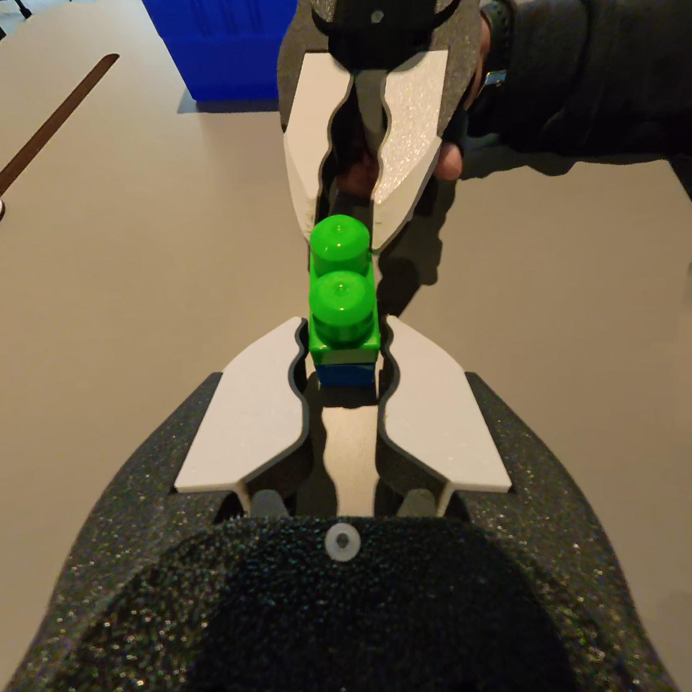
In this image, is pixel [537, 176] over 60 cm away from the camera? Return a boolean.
False
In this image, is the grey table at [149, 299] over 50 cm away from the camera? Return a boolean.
False
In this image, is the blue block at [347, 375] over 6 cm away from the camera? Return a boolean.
True
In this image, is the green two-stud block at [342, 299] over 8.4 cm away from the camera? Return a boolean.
True
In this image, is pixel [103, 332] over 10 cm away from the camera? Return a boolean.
True
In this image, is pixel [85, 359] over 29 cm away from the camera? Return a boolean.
False
